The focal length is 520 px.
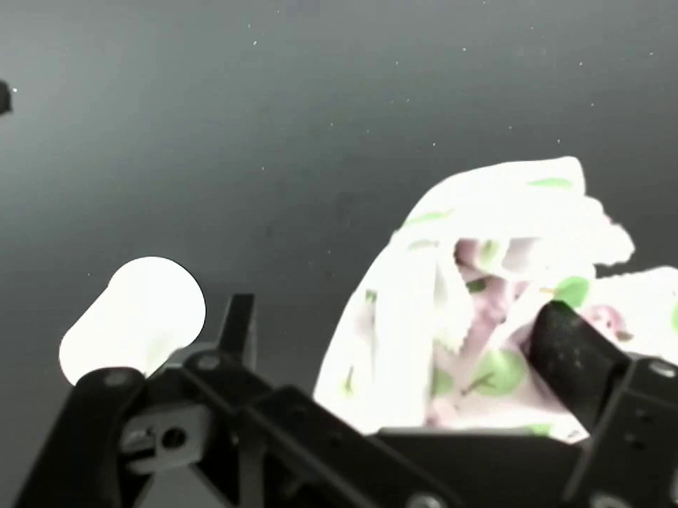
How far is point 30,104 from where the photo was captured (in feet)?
1.327

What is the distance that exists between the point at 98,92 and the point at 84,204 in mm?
93

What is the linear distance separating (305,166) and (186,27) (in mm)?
139

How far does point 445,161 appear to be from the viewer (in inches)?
16.40

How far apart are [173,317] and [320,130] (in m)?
0.190

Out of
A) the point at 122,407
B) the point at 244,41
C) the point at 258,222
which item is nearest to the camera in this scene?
the point at 122,407

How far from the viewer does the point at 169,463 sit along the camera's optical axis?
11.3 centimetres

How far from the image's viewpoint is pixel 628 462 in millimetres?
82

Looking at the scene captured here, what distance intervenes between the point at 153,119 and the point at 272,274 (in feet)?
0.522

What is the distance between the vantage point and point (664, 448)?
0.289 ft

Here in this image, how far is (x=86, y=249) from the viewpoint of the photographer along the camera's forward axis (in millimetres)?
435

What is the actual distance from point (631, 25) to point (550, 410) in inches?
13.81

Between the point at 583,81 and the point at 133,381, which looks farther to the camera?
the point at 583,81

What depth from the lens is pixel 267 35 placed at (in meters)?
0.393

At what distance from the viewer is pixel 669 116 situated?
0.410 m

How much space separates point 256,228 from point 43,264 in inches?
7.62

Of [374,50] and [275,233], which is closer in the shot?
[374,50]

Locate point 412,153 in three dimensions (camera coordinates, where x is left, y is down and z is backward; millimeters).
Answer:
(-57, -79, -415)

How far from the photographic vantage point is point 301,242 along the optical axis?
1.420 ft

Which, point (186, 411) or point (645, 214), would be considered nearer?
point (186, 411)

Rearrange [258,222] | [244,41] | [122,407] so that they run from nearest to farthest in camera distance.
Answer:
[122,407], [244,41], [258,222]

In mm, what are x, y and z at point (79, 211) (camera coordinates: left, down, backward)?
(221, -36, -427)

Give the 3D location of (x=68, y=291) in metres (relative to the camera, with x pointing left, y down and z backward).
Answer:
(0.240, 0.033, -0.445)
